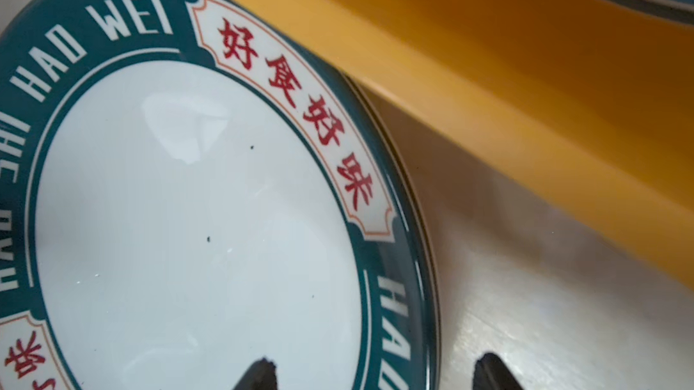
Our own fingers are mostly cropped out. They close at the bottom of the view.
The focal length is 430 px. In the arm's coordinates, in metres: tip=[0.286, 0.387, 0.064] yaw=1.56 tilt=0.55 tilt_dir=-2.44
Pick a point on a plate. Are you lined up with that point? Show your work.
Plate: at (188, 224)
Where the gripper would land: (401, 333)
Error right in the picture ≈ -0.083 m
Error up in the picture ≈ 0.017 m
Picture right, in the arm's axes = (cos(yaw), sin(yaw)) = (cos(1.56), sin(1.56)) = (0.011, 1.000)
Picture up, in the arm's axes = (-sin(yaw), cos(yaw)) = (-1.000, 0.011)
Move = error right * picture right + error up * picture up = -0.083 * (0.011, 1.000) + 0.017 * (-1.000, 0.011) = (-0.018, -0.083) m
New position = tip + move = (0.286, 0.387) + (-0.018, -0.083) = (0.268, 0.304) m
Distance to move = sqrt((-0.018)^2 + (-0.083)^2) = 0.085 m
Lined up (within 0.02 m)? 0.085 >= 0.02, so no
